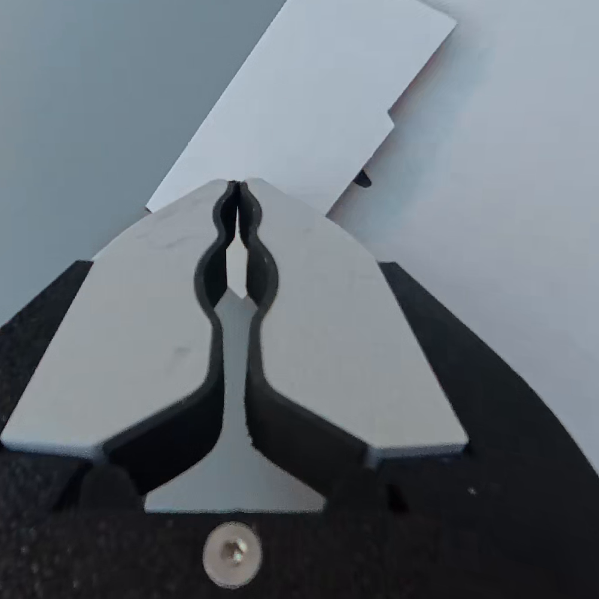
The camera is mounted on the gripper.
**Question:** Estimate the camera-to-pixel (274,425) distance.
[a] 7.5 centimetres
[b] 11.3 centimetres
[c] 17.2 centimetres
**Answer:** [a]

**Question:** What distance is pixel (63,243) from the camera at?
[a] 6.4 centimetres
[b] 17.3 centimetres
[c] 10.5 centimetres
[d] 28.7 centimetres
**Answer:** [b]

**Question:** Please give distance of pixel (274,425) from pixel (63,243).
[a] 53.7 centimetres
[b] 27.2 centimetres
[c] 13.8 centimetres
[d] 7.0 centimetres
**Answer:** [c]

